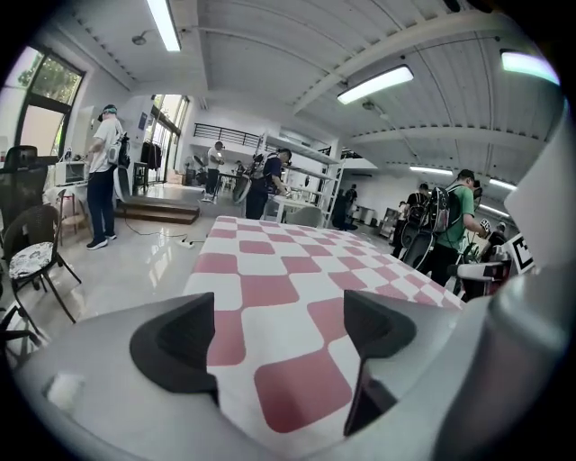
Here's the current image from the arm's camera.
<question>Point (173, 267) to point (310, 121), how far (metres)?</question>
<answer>About 3.918 m</answer>
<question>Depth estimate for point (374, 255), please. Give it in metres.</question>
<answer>About 0.422 m</answer>
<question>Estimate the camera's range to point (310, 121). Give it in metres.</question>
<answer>About 2.822 m</answer>
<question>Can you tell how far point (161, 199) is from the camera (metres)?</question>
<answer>About 2.546 m</answer>
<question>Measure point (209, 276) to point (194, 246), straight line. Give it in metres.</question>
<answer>About 1.809 m</answer>
